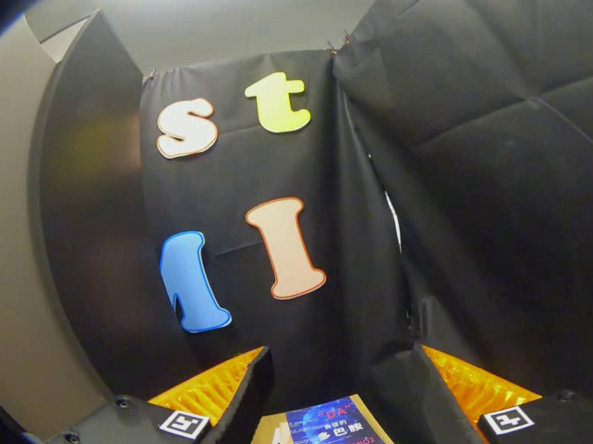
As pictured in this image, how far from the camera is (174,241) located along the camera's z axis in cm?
70.6

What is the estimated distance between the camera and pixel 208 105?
32.49 inches

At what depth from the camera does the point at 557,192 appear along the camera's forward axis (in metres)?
0.26

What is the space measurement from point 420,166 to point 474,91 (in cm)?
24.5

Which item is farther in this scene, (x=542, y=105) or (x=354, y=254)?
(x=354, y=254)

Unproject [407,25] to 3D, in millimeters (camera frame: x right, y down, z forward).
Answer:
(226, -524, 462)

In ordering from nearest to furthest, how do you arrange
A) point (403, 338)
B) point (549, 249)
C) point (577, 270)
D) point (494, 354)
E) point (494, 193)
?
point (577, 270) → point (549, 249) → point (494, 193) → point (494, 354) → point (403, 338)

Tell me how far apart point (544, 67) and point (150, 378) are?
76.3 centimetres

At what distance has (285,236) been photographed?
0.81 meters

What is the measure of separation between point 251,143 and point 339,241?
439 mm

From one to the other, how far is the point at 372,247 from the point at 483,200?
42.0cm

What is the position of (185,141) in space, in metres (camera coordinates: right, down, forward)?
(-0.343, -0.275, 0.784)

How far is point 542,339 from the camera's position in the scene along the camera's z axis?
0.32 m

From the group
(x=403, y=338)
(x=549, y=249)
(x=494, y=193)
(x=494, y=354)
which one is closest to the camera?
(x=549, y=249)

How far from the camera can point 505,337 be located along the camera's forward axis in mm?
413

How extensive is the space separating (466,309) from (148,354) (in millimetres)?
654

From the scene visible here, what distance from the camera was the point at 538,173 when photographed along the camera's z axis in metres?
0.28

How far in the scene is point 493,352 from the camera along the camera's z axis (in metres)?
0.46

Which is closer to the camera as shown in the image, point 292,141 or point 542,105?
point 542,105

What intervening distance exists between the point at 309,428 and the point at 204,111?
103.1 centimetres

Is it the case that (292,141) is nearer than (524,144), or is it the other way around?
(524,144)

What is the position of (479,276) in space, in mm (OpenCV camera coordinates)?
(366, 126, 474)

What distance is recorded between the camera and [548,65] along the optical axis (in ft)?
0.68
